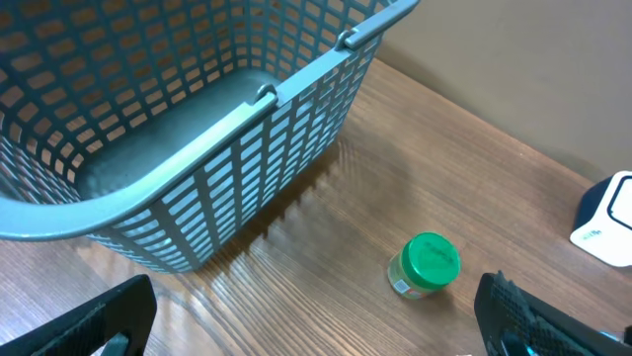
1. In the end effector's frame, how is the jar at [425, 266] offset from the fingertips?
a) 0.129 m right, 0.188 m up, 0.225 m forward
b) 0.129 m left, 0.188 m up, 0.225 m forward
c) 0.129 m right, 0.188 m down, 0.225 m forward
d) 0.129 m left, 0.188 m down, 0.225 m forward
c)
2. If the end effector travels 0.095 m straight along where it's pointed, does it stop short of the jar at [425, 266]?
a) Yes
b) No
a)
